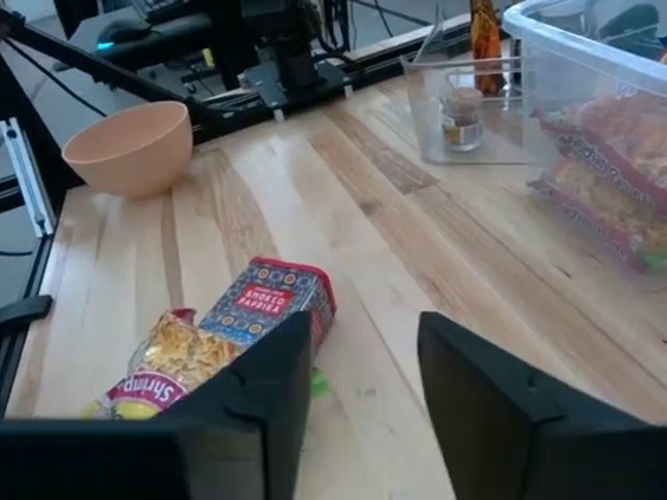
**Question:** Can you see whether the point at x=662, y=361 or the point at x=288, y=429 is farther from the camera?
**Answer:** the point at x=662, y=361

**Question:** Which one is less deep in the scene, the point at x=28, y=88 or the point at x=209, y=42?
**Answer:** the point at x=28, y=88

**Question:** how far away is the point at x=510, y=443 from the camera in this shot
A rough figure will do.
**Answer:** around 64 mm

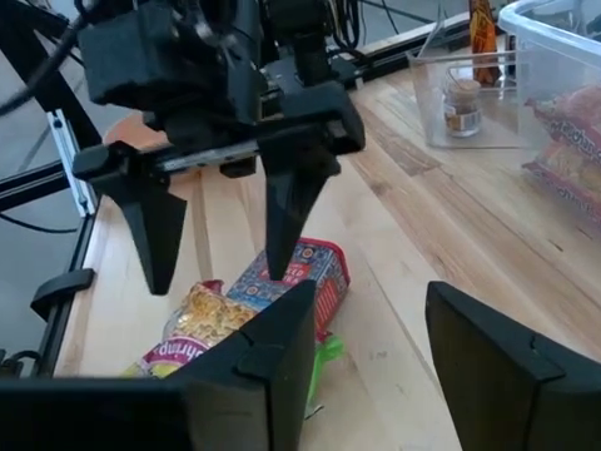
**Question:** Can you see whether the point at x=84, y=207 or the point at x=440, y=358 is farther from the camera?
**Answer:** the point at x=84, y=207

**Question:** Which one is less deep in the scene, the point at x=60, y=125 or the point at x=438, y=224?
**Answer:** the point at x=438, y=224

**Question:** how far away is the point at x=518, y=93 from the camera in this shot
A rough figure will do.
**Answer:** around 320 mm

